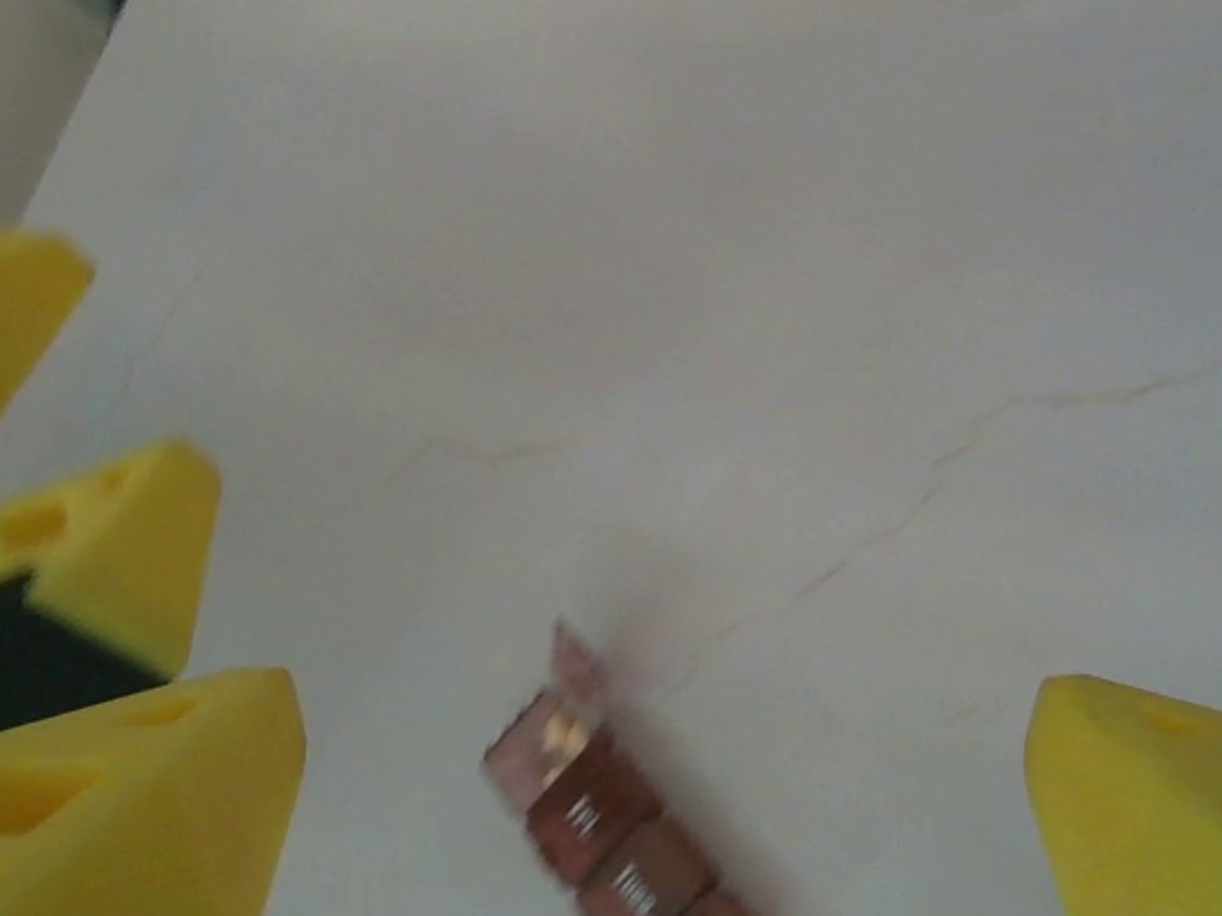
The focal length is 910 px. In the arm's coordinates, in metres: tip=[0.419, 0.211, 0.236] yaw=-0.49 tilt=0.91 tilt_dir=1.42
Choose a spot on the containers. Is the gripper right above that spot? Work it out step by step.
Containers: pixel (622, 852)
Spot straight below the gripper: (931, 739)
Gap right in the image ≈ -0.097 m
Gap up in the image ≈ -0.035 m
Image right, in the arm's axes = (cos(yaw), sin(yaw)) = (cos(-0.49), sin(-0.49)) = (0.882, -0.471)
Image up, in the arm's axes = (-sin(yaw), cos(yaw)) = (0.471, 0.882)
Move = gap right * image right + gap up * image up = -0.097 * (0.882, -0.471) + (-0.035) * (0.471, 0.882) = (-0.102, 0.015) m
New position = tip + move = (0.419, 0.211) + (-0.102, 0.015) = (0.317, 0.226) m
Distance to move = sqrt((-0.102)^2 + 0.015^2) = 0.103 m
Lined up (within 0.02 m)? 0.103 >= 0.02, so no
